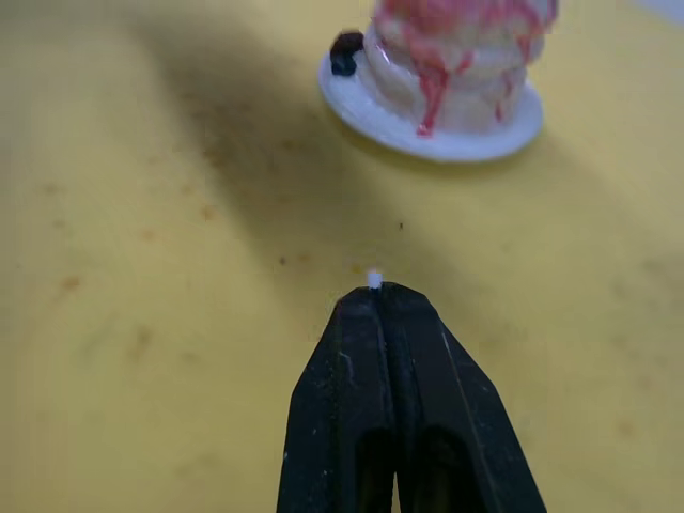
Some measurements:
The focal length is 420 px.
Estimate the camera's range to the surface at (404, 83).
1) 18.7 cm 2) 26.4 cm
Answer: 1
is the camera less than 10 cm away from the surface at (368, 121)
1) Yes 2) No
Answer: 2
Let me know the depth of the surface at (165, 50).
1) 47.5 cm 2) 22.8 cm
Answer: 2
What's the range from the camera to the surface at (387, 325)?
1) 40.2 cm 2) 13.4 cm 3) 7.7 cm 4) 23.2 cm
Answer: 3
In three-dimensional space, how far apart are the surface at (252, 229) and the surface at (236, 124)?
1) 6.5 cm 2) 11.3 cm
Answer: 1
From this vantage point, how far off is the surface at (519, 237)?
1) 49.0 cm 2) 29.9 cm 3) 18.2 cm
Answer: 3
